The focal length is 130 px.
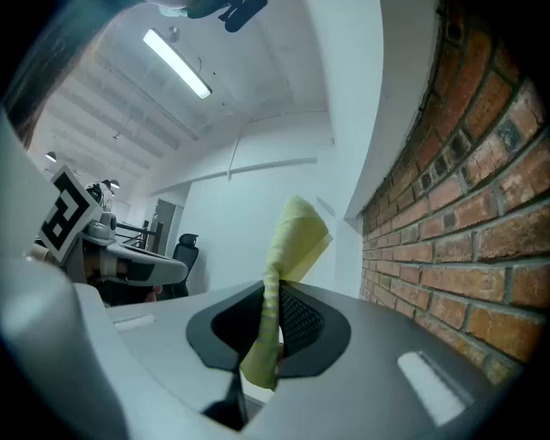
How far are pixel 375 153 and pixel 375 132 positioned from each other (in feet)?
0.279

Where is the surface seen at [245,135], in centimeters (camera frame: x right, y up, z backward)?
(-49.3, 142.7, -202.1)

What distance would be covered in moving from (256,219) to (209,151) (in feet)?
6.472

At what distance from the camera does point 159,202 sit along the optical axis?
10.514ft

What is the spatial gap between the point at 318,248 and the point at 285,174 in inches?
57.88

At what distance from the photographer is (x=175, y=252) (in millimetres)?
1422

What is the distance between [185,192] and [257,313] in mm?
3422

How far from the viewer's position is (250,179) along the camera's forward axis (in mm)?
1694

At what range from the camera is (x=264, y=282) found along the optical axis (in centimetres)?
9.5

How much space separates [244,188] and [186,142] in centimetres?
312.6

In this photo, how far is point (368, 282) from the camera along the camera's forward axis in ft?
2.007

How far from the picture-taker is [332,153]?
120.4 cm

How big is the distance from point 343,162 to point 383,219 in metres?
0.496

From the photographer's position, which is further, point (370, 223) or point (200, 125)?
point (200, 125)

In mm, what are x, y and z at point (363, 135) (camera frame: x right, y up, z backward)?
(286, 258, -320)

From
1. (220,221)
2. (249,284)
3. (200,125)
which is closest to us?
(249,284)

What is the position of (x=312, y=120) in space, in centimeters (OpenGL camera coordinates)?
(56.2, 139.2, -158.0)

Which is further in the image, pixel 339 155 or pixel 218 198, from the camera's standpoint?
pixel 218 198

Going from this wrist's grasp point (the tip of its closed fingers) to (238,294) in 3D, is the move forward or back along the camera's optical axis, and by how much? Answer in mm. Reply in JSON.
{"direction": "back", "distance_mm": 28}

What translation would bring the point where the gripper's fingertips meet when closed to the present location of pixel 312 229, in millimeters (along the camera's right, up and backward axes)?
(45, 41, -17)

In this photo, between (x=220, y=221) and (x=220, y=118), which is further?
(x=220, y=118)

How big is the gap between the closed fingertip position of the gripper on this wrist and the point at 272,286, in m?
0.018

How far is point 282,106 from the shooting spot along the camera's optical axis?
1903 mm

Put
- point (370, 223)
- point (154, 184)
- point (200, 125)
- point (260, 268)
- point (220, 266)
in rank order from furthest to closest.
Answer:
point (154, 184) > point (200, 125) > point (220, 266) > point (260, 268) > point (370, 223)

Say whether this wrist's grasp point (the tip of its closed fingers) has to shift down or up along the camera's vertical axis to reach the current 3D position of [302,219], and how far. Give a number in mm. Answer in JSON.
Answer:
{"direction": "up", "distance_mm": 50}

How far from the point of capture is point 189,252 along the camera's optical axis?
1.373 m

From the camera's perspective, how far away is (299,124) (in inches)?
64.50
